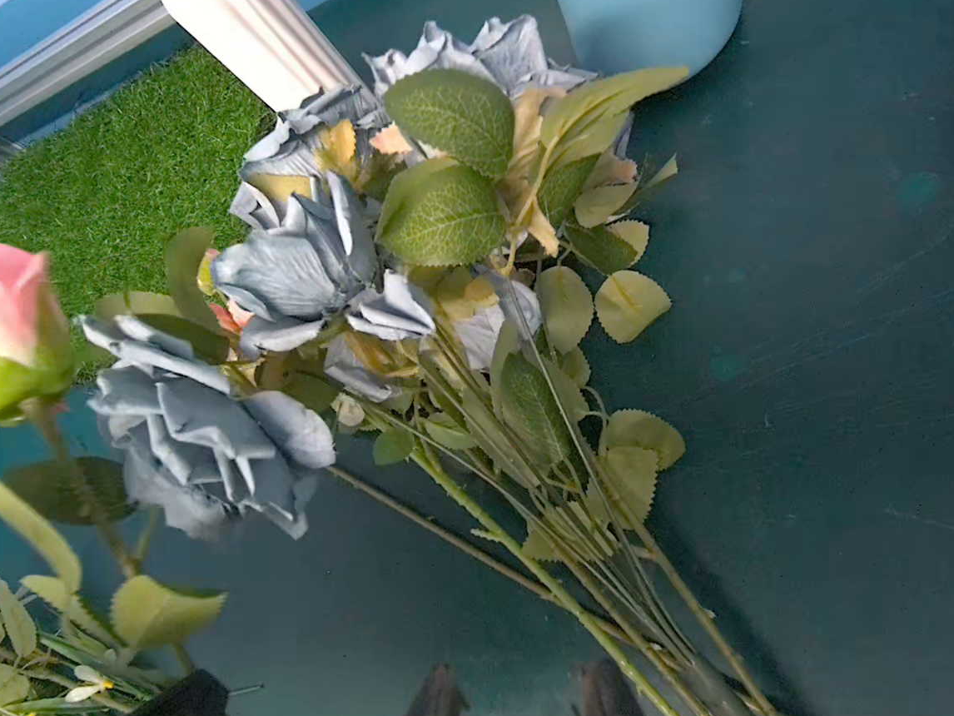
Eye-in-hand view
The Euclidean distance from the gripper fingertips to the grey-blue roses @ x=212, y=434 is 14.4 centimeters.
